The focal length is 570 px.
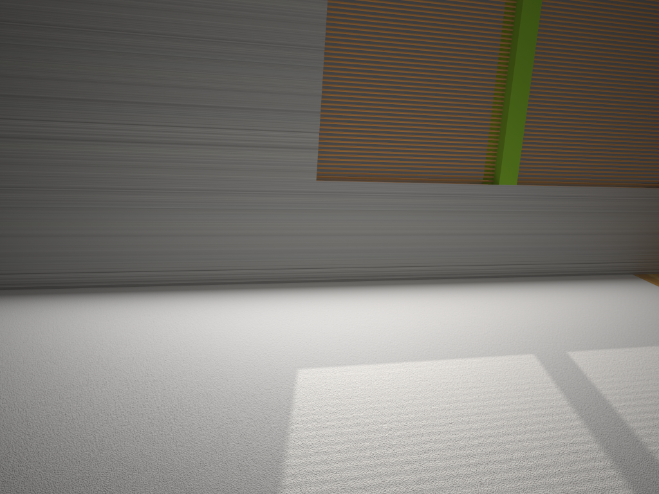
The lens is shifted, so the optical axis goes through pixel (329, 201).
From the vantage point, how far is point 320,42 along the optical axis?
11.0 ft

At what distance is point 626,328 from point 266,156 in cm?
232

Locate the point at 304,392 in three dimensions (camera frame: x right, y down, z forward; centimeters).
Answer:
(-10, 80, 237)

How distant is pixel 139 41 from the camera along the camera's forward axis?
3.10 m

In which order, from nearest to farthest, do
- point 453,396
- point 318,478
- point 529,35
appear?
point 318,478, point 453,396, point 529,35

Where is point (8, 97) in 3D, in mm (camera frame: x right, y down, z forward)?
(-1696, -549, 3001)

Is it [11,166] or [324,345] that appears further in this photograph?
[11,166]

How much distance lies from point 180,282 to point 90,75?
129 centimetres

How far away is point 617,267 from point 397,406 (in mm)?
2709

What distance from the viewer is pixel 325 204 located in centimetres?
357

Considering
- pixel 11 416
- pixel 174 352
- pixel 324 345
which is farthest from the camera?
pixel 324 345

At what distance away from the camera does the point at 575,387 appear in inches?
101

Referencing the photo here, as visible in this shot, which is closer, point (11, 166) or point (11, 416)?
point (11, 416)

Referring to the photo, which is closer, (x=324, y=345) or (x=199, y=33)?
(x=324, y=345)

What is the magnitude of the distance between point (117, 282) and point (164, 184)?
645mm

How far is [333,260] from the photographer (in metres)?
3.66

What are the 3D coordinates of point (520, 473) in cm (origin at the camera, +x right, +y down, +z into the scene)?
(66, 94, 196)

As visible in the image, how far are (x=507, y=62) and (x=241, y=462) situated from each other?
297 centimetres

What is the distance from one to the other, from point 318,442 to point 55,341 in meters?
1.40

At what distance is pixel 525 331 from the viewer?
10.3 feet

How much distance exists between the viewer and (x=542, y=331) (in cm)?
315

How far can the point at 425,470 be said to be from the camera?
76.5 inches

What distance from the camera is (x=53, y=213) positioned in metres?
3.18
